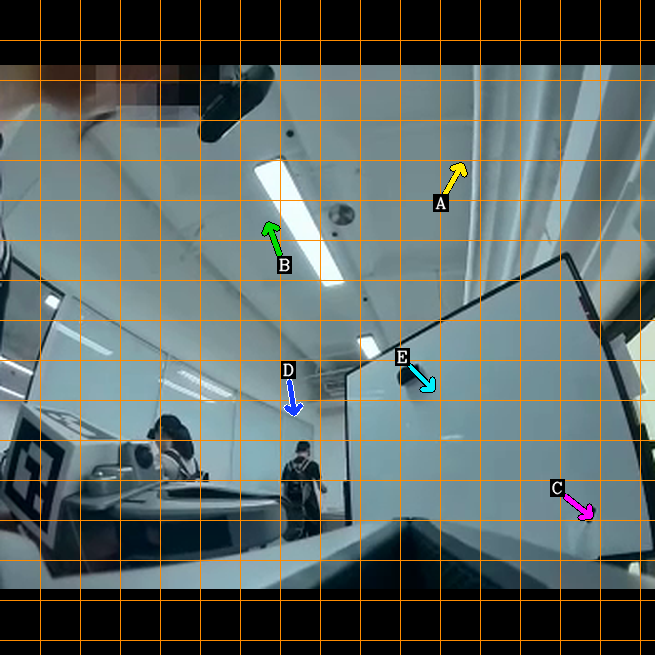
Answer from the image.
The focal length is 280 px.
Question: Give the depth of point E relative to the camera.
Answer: approximately 1.00 m

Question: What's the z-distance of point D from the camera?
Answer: approximately 4.57 m

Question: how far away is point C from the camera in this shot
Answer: approximately 0.36 m

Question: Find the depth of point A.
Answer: approximately 2.04 m

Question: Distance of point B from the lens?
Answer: approximately 2.89 m

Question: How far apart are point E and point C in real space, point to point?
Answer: approximately 0.70 m

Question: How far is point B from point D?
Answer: approximately 2.96 m

